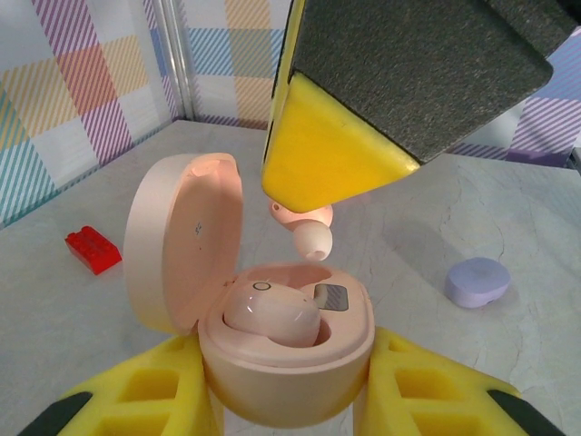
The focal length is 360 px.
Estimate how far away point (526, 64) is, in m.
0.071
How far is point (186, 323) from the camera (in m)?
0.075
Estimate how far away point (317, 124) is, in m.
0.076
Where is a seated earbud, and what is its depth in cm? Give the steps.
Location: (273, 311)
Edge pixels: (228, 297), (319, 327)
Span in the image = √((319 - 228)² + (327 - 297)²) = 96 px
True span ≈ 2.1 cm
Distance from the camera = focal length · true span / span in the image = 360 · 2.1 / 96 = 7.9 cm
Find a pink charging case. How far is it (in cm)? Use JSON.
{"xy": [184, 222], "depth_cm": 8.0}
